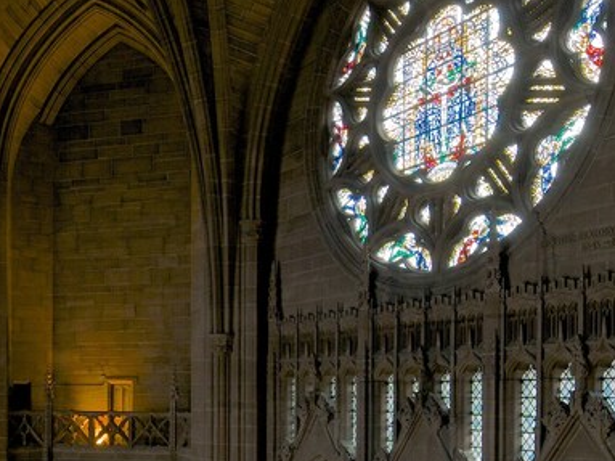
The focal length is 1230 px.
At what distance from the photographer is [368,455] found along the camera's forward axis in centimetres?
1111

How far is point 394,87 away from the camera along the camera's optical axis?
11.5 meters

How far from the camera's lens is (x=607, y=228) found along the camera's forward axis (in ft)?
29.1

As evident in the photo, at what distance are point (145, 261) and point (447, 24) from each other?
6045 millimetres

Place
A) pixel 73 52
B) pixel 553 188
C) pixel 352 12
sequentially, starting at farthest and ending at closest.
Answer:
pixel 73 52, pixel 352 12, pixel 553 188

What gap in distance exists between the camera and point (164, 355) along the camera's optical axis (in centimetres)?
1546

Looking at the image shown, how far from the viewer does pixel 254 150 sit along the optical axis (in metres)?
12.7

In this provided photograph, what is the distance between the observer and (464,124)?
10.7 meters

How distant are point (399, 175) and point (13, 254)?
20.5ft

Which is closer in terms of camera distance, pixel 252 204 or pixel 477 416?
pixel 477 416

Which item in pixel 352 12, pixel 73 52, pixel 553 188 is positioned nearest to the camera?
pixel 553 188

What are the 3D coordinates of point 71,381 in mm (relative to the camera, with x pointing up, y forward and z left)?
(-1956, 15763, 3053)

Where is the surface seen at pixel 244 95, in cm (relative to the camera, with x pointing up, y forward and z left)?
(140, 1276, 65)

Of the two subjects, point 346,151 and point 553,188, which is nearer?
point 553,188

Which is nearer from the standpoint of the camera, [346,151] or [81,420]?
[346,151]

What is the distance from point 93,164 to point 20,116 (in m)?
1.44

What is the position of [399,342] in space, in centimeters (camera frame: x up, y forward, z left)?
(-97, 1078, -77)

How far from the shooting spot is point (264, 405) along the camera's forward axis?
12692mm

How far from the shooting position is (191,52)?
12489 millimetres

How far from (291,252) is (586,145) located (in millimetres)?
4129

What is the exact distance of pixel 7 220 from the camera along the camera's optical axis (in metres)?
14.7

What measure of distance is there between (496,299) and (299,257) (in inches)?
125

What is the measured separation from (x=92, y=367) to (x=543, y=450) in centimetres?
788
